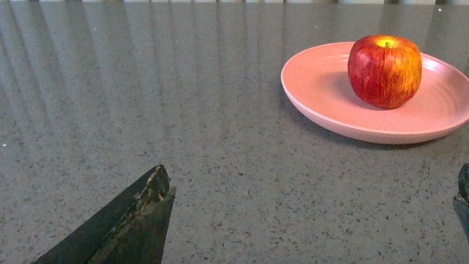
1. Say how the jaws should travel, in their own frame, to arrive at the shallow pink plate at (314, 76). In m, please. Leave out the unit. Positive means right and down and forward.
0.035, 0.109, 0.278
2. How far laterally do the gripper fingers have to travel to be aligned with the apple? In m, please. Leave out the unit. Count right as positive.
0.089
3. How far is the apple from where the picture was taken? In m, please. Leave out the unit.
0.310
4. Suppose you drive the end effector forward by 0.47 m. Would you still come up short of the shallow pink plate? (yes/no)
no
